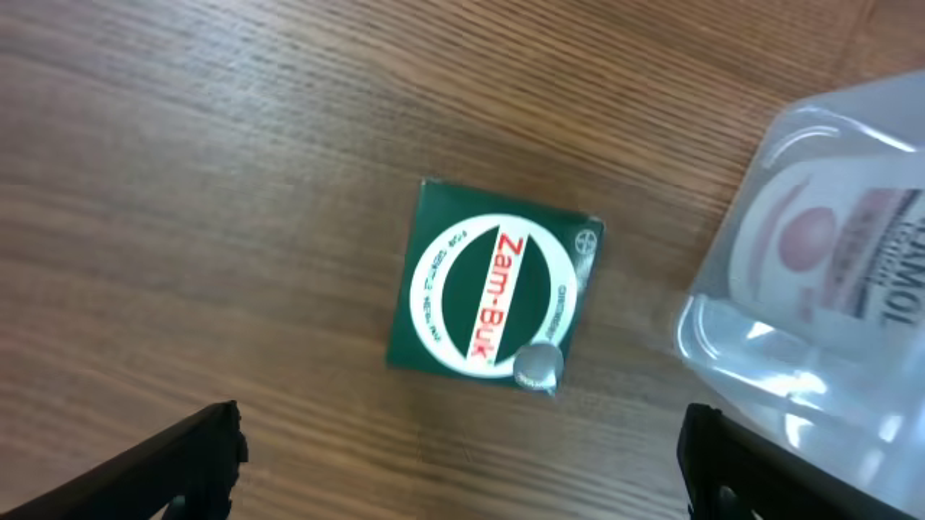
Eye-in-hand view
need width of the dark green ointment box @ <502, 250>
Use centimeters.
Roughly 6.0 centimeters.

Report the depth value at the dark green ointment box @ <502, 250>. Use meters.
Roughly 0.151 meters.

